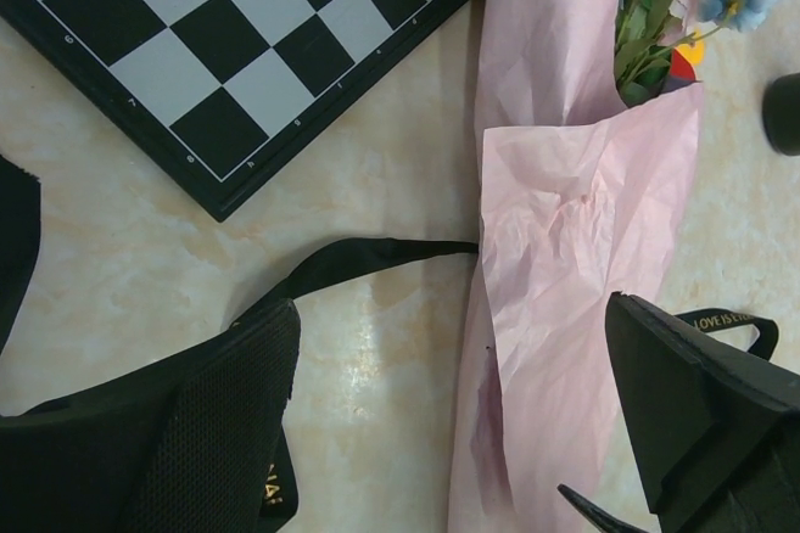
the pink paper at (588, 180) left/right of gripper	Right
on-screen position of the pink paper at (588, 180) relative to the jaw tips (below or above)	Above
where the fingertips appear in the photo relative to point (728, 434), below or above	Above
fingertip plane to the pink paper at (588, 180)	13.9 centimetres
